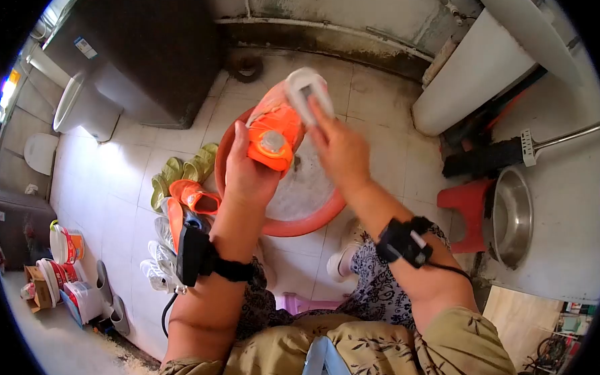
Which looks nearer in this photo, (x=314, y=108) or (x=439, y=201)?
(x=314, y=108)

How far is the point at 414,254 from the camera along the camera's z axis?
20.5 centimetres

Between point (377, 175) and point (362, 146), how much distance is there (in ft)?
1.913

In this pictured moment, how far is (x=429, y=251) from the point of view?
20.1 cm

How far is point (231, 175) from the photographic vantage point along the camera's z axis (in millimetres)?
250

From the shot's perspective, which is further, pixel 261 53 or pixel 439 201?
pixel 261 53

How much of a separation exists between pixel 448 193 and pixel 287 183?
0.771 meters

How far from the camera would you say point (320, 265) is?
74.9 cm

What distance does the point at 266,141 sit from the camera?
0.853 ft

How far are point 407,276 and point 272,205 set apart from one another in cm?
51.0

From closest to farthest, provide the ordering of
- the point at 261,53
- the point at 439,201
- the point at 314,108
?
1. the point at 314,108
2. the point at 439,201
3. the point at 261,53

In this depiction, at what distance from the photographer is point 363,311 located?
0.346m

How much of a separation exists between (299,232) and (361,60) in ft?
2.910

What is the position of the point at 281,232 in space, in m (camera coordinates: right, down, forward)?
(-0.058, 0.143, 0.641)

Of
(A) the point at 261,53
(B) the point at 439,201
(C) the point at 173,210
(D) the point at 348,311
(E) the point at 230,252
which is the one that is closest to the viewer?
(E) the point at 230,252

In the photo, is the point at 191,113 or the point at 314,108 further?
the point at 191,113

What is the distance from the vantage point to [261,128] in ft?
0.907

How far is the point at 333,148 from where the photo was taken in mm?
280

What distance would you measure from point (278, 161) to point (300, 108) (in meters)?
0.096

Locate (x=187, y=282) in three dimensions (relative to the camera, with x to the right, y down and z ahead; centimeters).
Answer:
(-13.2, 11.0, 19.7)

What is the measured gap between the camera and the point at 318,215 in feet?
2.276

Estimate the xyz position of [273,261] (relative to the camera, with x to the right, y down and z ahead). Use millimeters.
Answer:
(-102, 279, 738)

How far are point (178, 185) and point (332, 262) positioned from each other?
638 millimetres
